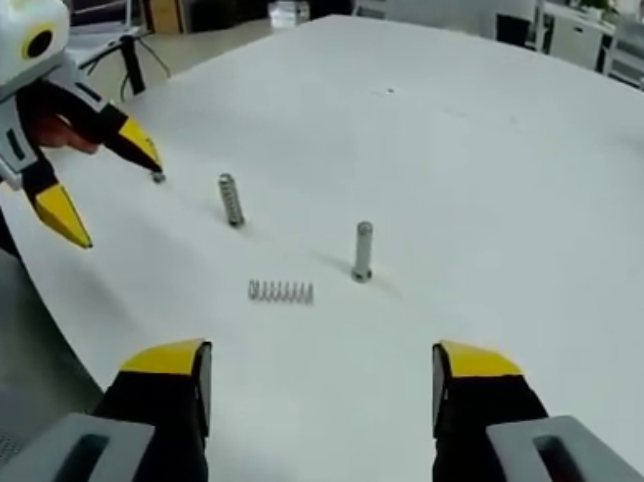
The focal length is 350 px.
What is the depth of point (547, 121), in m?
0.496
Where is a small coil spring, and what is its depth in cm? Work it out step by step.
Pixel: (261, 291)
Endpoints: (248, 289), (312, 293)
Size in the image = √((312 − 248)² + (293 − 289)²) = 64 px
Real size ≈ 5.4 cm
Depth = focal length × real size / size in the image = 350 × 5.4 / 64 = 29.5 cm
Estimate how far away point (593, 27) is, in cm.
177.8
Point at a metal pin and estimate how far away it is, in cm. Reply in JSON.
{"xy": [364, 233], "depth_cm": 25.3}
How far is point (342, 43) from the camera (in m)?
0.853
